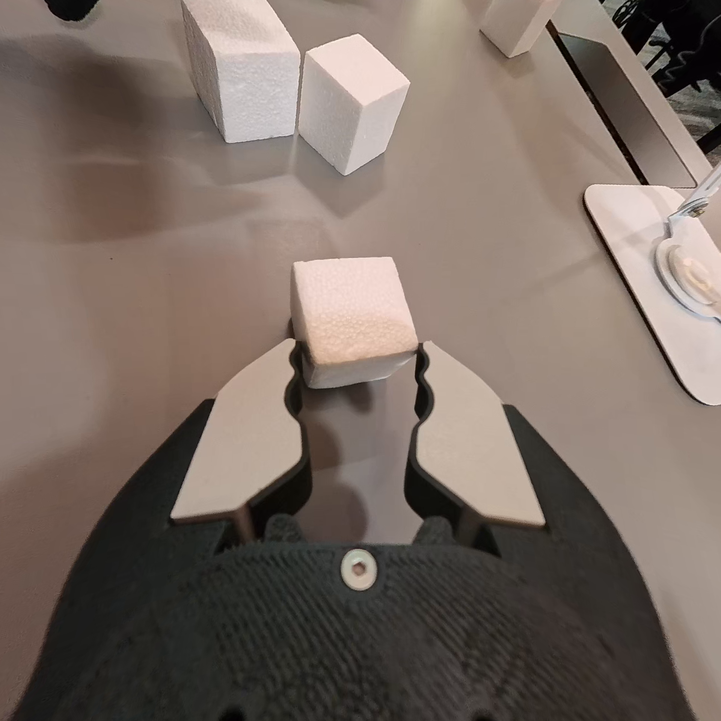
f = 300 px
which is deeper pixel (214, 276) or pixel (349, 352)
pixel (214, 276)
Pixel (707, 56) vs pixel (444, 170): is the first one farther from the camera?
yes
What's the camera depth reading for pixel (85, 143) in centimeters?
approximately 17 cm
